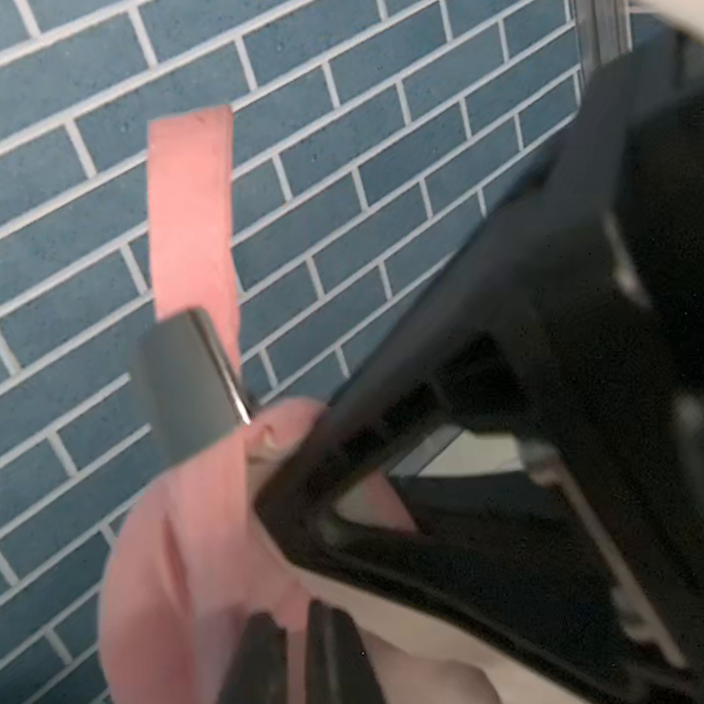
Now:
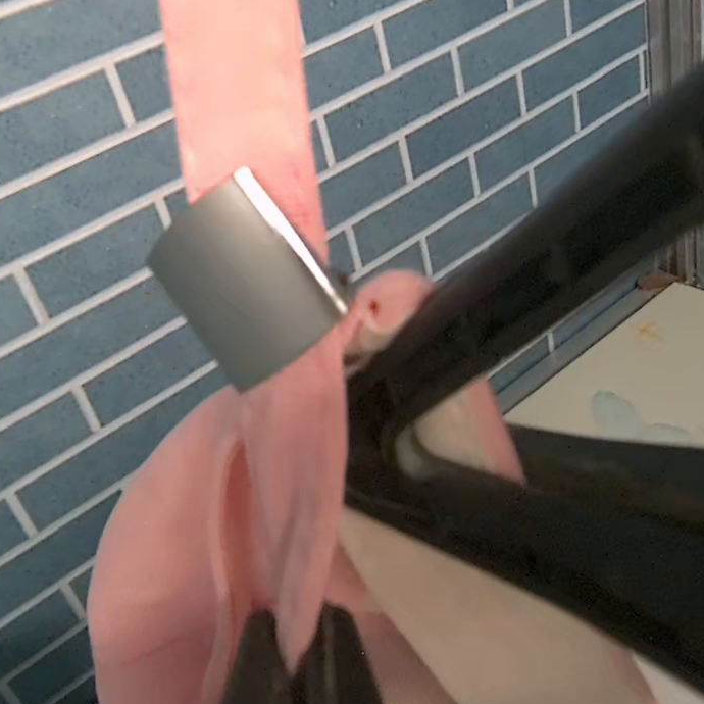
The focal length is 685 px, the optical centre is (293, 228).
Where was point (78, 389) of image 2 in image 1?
[53, 435]
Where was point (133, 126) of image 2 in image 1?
[94, 176]
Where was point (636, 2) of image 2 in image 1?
[567, 26]
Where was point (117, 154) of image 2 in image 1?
[81, 204]
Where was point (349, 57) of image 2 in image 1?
[299, 97]
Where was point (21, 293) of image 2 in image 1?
out of view
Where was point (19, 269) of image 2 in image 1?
out of view
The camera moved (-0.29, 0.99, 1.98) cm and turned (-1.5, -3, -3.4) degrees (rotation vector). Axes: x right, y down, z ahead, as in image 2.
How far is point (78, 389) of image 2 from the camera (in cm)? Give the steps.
Same point in image 1: (53, 435)
Lens distortion: small, but non-square pixels can throw off triangulation
Depth ≈ 44.0 cm
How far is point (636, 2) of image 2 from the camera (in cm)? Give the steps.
Same point in image 1: (567, 26)
Lens distortion: small, but non-square pixels can throw off triangulation
Depth ≈ 61.7 cm
